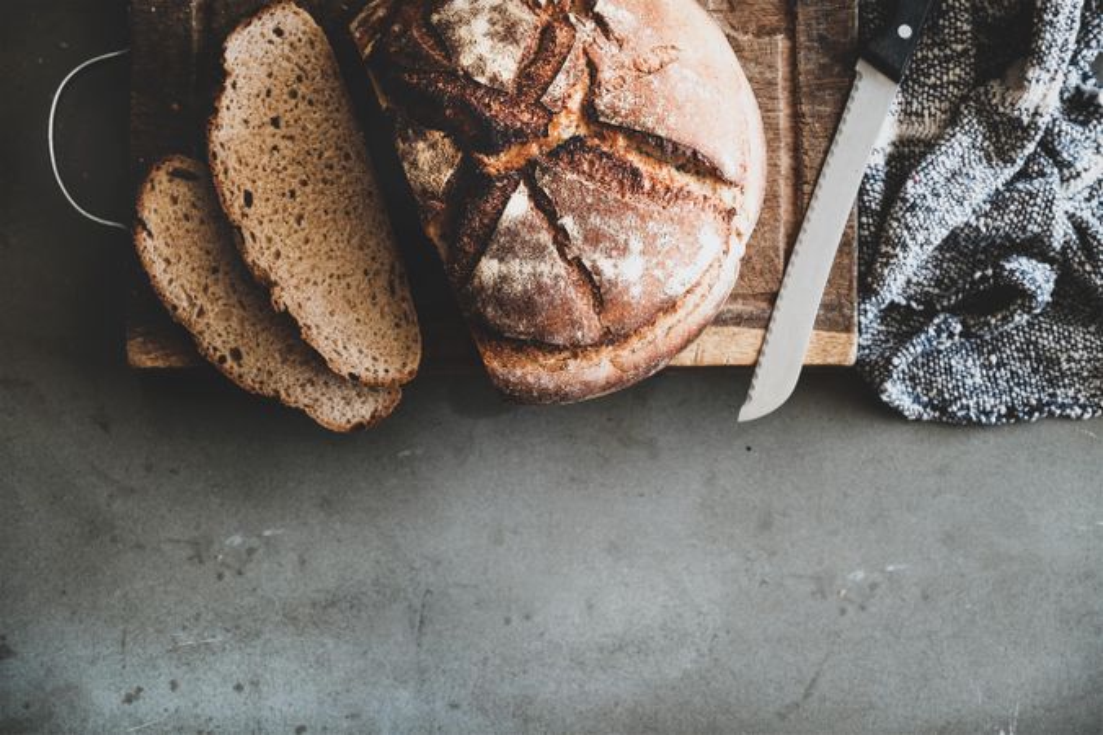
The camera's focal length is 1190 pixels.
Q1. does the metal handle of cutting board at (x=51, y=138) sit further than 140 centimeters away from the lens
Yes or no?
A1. no

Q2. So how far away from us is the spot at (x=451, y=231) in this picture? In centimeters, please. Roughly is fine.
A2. About 55 centimeters from the camera.

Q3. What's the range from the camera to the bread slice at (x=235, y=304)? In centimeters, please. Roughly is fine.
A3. Close to 62 centimeters.

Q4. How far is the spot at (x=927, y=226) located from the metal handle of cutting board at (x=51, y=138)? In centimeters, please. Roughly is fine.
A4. I'd say 48 centimeters.

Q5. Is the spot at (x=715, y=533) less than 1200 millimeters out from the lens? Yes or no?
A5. yes

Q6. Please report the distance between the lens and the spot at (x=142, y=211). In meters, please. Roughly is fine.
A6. It's about 0.60 meters away.

